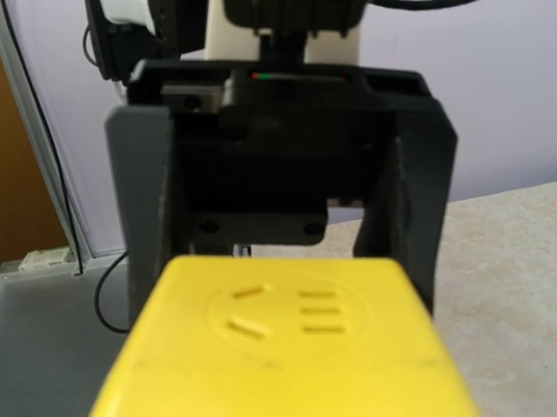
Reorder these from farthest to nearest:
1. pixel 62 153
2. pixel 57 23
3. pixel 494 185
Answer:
pixel 494 185 > pixel 62 153 > pixel 57 23

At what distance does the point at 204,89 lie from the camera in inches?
5.16

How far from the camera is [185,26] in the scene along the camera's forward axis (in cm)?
22.6

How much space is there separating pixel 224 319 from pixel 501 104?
842 millimetres

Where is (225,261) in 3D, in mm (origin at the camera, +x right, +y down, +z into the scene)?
(-11, 12, 98)

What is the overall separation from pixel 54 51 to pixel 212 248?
2.167ft

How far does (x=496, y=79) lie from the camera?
74.4cm

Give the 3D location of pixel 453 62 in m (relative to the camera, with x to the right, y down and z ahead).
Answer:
(0.314, -0.256, 0.722)

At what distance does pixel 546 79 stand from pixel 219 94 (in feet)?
2.790

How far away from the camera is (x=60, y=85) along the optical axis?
685mm

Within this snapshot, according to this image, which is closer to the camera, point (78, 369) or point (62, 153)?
point (78, 369)

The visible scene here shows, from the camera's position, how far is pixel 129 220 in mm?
106

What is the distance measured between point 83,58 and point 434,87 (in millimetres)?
599

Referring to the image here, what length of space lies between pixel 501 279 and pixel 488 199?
0.788 ft

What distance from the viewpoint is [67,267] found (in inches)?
31.43

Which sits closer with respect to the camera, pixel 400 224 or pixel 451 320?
pixel 400 224

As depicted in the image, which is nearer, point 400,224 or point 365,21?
point 400,224

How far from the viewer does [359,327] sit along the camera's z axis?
78 mm

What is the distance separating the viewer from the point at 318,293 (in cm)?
8.7

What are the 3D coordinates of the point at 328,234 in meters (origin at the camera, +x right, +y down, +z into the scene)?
(0.095, 0.044, 0.769)

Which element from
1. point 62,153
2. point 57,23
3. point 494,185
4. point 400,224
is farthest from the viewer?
point 494,185

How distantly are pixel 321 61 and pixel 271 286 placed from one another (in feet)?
0.316

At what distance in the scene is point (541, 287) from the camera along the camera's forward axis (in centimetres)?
55.3
